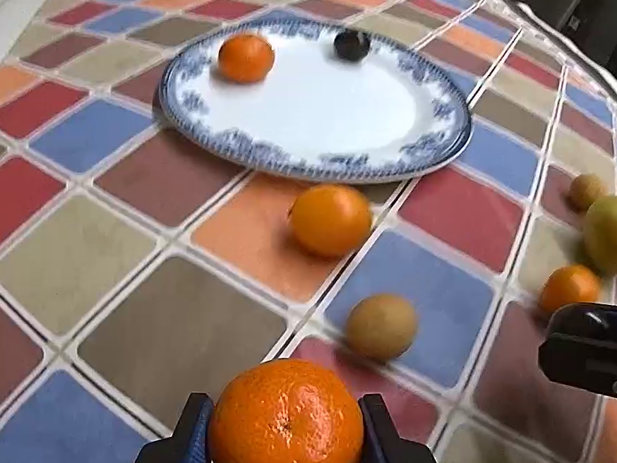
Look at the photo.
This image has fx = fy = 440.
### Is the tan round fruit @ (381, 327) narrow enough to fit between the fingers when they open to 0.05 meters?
Yes

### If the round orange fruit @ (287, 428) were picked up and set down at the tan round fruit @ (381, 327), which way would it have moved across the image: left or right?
Right

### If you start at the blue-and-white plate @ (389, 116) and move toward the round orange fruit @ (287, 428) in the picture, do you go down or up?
Down

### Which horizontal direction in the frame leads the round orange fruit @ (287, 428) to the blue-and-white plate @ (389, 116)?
Right

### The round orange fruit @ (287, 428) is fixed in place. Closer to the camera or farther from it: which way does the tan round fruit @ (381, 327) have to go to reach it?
Closer

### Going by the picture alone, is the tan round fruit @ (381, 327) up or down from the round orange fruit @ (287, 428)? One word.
Up

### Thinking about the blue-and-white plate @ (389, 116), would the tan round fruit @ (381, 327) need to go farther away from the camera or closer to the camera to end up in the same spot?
Farther

